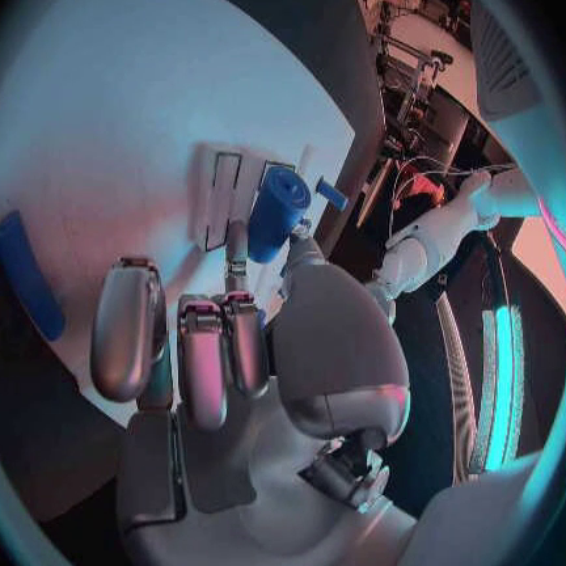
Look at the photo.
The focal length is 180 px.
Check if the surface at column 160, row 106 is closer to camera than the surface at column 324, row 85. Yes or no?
yes

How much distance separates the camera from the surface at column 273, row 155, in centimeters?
12.8

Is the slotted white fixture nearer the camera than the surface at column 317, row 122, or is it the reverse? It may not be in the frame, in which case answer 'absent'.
slotted white fixture

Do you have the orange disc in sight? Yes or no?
no

